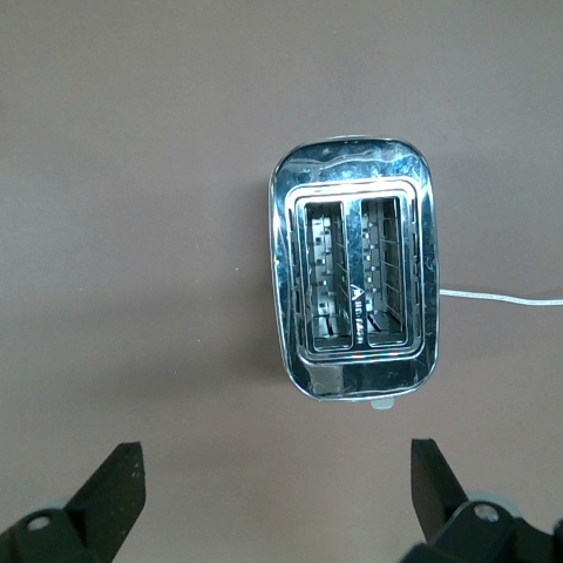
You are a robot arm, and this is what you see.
How big is the gap between the gripper tips and the empty toaster?
=> 27.3 cm
